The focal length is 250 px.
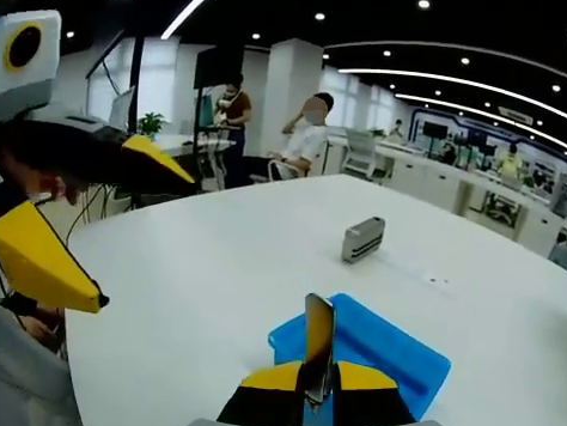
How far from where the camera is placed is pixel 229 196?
30.64 inches

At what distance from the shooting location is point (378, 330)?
10.20 inches

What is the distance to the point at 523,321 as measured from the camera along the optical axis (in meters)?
0.282

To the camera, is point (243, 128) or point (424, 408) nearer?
point (424, 408)

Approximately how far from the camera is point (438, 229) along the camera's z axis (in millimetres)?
664

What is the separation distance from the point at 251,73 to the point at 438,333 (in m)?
4.702

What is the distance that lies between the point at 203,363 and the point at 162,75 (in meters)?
4.478

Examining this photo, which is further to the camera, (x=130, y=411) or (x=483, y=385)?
(x=483, y=385)

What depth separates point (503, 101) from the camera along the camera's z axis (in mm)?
3197

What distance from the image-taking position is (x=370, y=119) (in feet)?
17.728

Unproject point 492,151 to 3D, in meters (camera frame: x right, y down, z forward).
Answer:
(3.868, -1.317, 3.485)

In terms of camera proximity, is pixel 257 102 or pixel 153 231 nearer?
pixel 153 231

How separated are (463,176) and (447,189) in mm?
254

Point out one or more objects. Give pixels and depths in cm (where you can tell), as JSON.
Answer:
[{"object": "container", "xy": [391, 357], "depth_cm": 24.3}, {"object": "tweezers", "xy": [316, 340]}]

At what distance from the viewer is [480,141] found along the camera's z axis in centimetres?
357.2

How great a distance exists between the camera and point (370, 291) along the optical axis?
15.23 inches

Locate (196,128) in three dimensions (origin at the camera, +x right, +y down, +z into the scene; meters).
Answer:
(-0.622, -0.601, 1.652)

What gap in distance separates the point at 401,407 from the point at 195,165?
84.32 inches
